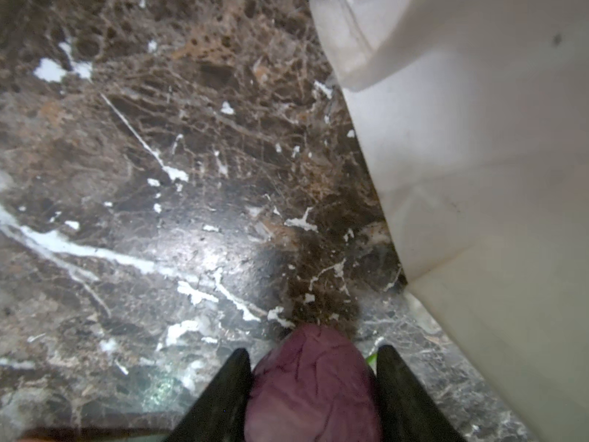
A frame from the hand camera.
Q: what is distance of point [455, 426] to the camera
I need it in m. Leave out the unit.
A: 0.14
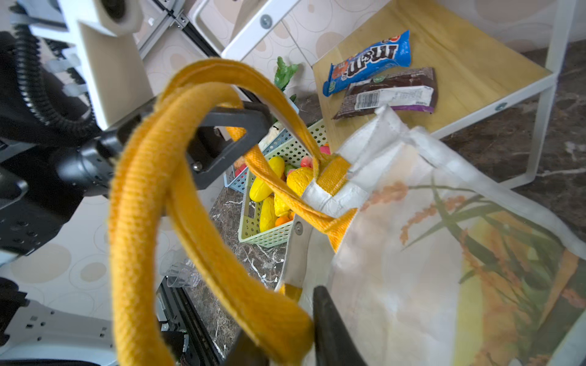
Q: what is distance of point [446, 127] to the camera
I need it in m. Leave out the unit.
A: 0.20
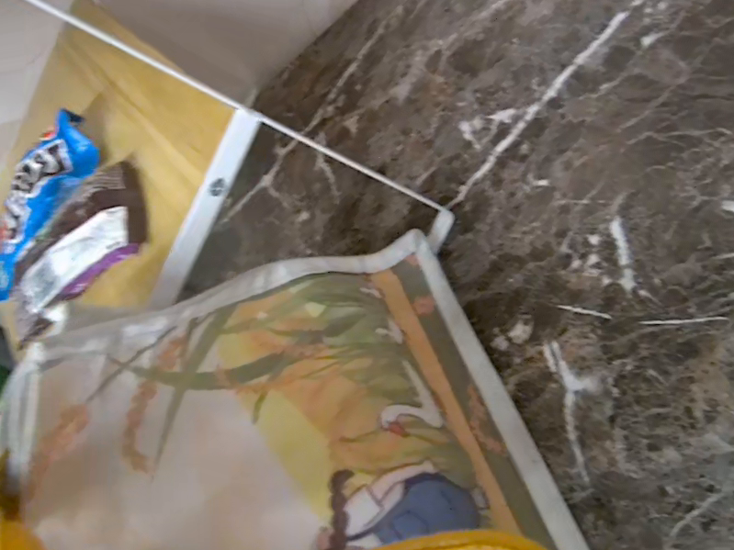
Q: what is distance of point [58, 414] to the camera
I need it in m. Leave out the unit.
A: 0.26
